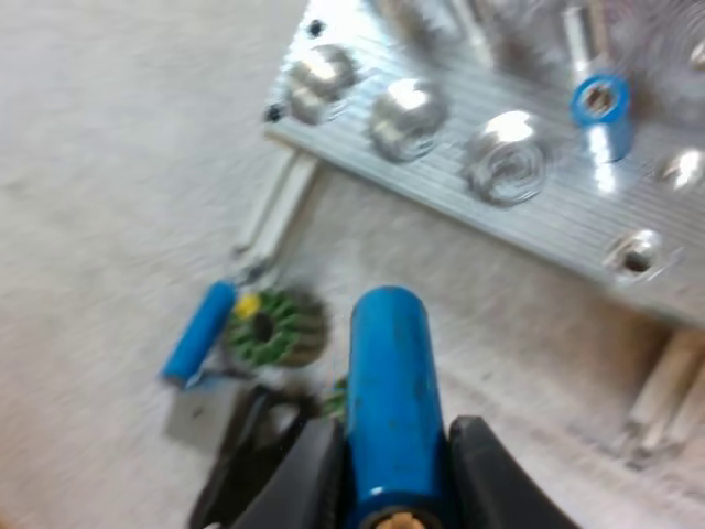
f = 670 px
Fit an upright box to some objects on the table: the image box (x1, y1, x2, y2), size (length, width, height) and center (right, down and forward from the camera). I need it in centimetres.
- green gear: [225, 290, 326, 367]; [4.3, 3.8, 3.9]; [-3.9, 3.5, 35.7] cm

